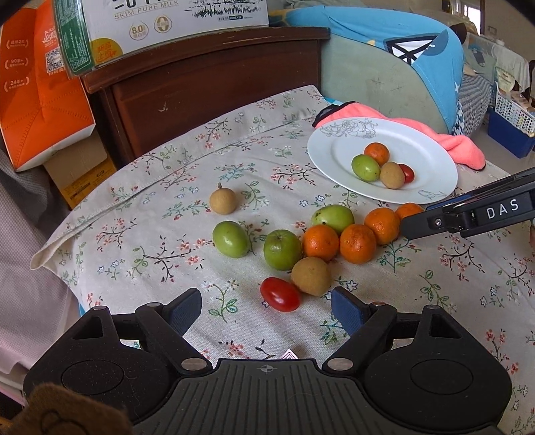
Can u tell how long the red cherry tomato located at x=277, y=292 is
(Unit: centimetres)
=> 3.0 cm
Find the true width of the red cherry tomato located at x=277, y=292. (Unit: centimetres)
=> 2.1 cm
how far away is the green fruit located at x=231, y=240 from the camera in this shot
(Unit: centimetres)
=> 19.7 cm
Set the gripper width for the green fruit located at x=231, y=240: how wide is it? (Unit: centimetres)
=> 2.7 cm
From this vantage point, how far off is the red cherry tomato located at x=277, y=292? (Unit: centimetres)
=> 16.6 cm
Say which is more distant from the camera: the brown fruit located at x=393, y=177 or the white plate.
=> the white plate
